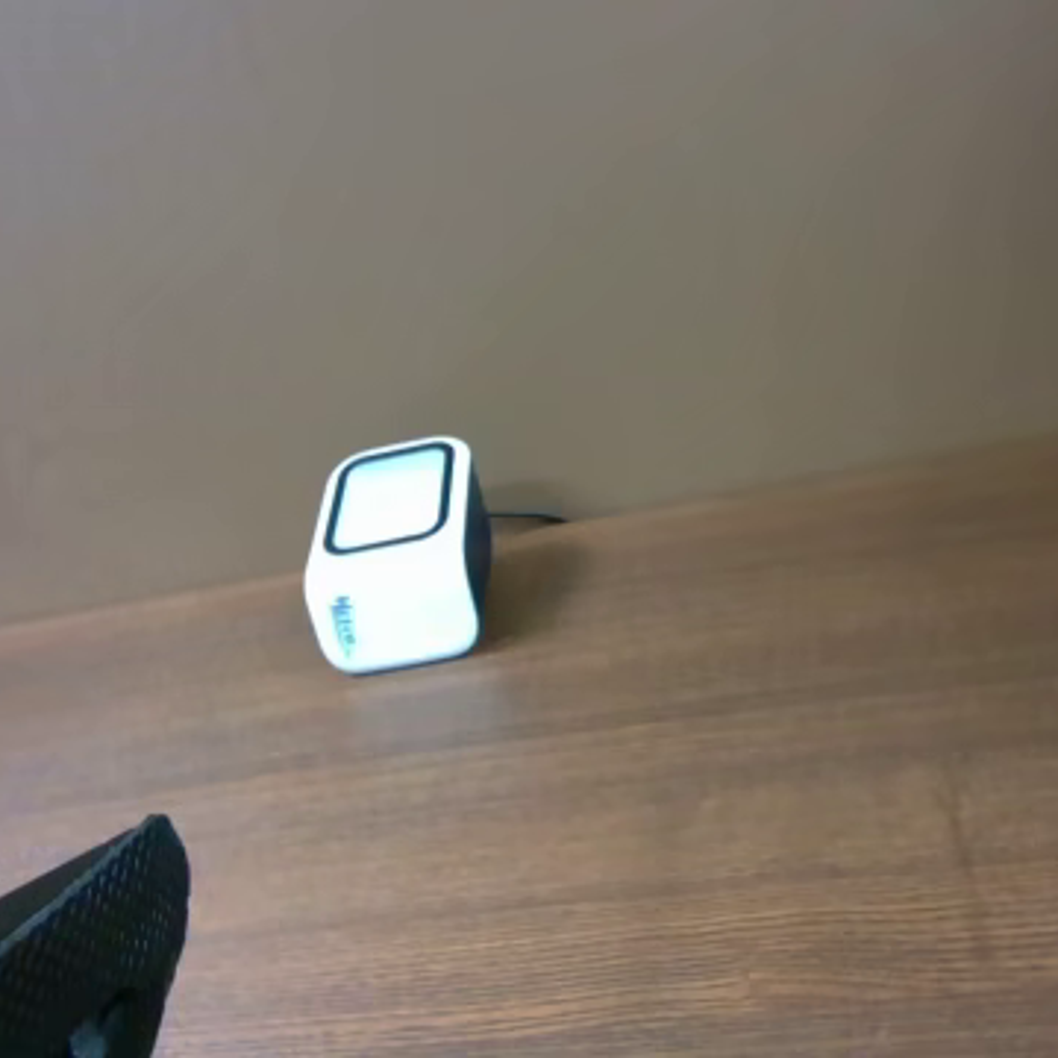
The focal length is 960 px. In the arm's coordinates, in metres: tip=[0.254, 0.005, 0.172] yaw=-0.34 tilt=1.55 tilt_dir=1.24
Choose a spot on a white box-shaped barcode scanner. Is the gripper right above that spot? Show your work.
White box-shaped barcode scanner: pixel (398, 571)
Going straight down, the gripper lands: below the image
Gap right in the image ≈ -0.165 m
Gap up in the image ≈ 0.372 m
Image right, in the arm's axes = (cos(yaw), sin(yaw)) = (cos(-0.34), sin(-0.34)) = (0.943, -0.333)
Image up, in the arm's axes = (-sin(yaw), cos(yaw)) = (0.333, 0.943)
Move = gap right * image right + gap up * image up = -0.165 * (0.943, -0.333) + 0.372 * (0.333, 0.943) = (-0.032, 0.406) m
New position = tip + move = (0.254, 0.005) + (-0.032, 0.406) = (0.222, 0.411) m
Length of the move = sqrt((-0.032)^2 + 0.406^2) = 0.407 m
Lined up (within 0.02 m)? 0.407 >= 0.02, so no
